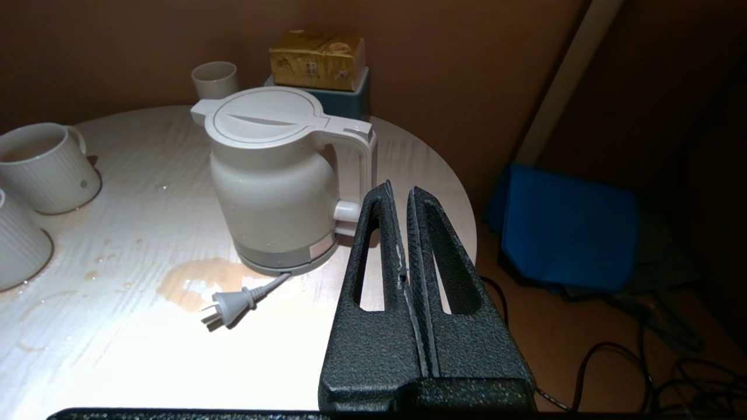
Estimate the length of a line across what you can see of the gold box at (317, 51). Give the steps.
Actual size ≈ 8.9 cm
Edge pixels: (314, 87), (320, 32)
Size in pixels = sqrt((320 - 314)^2 + (87 - 32)^2) = 55 px
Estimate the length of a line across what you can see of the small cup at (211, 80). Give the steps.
Actual size ≈ 6.7 cm
Edge pixels: (194, 82), (237, 78)
Size in pixels = sqrt((237 - 194)^2 + (82 - 78)^2) = 43 px
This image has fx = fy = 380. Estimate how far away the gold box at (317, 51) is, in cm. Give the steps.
Distance from the camera = focal length * actual size / size in pixels = 380 * 8.9 / 55 = 61.5 cm
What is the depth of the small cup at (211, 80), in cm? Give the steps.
Distance from the camera = focal length * actual size / size in pixels = 380 * 6.7 / 43 = 59.2 cm
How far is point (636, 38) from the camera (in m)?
0.633
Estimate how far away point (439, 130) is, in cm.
83.6
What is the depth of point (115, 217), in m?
0.532
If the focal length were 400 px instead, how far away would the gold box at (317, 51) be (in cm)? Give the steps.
Distance from the camera = focal length * actual size / size in pixels = 400 * 8.9 / 55 = 64.7 cm
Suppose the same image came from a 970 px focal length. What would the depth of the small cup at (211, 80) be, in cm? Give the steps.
Distance from the camera = focal length * actual size / size in pixels = 970 * 6.7 / 43 = 151.1 cm
